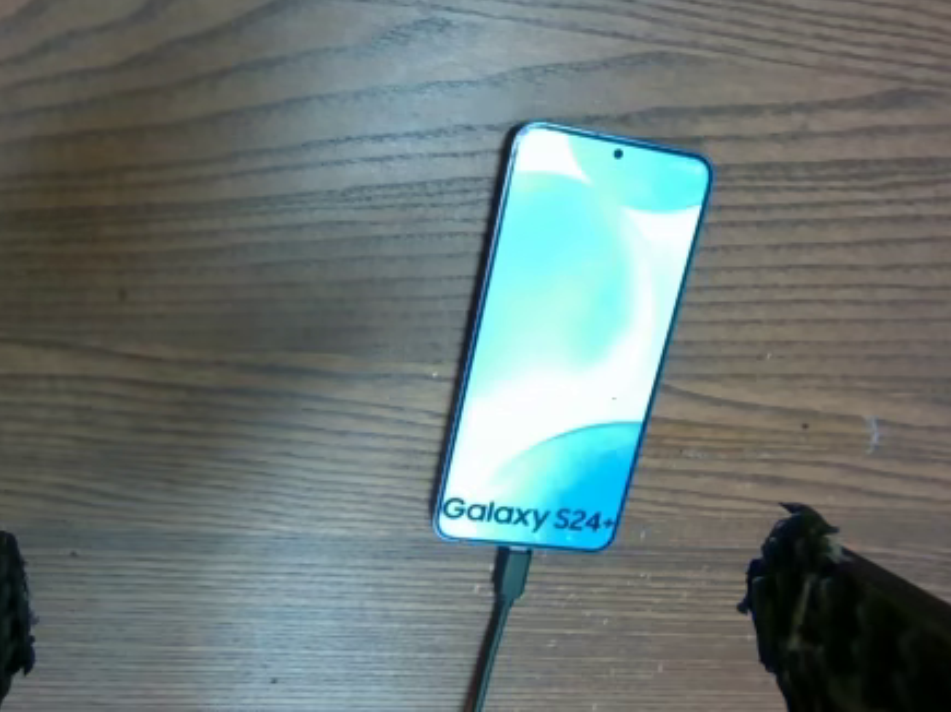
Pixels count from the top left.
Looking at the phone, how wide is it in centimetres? 7.4
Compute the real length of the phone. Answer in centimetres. 15.6
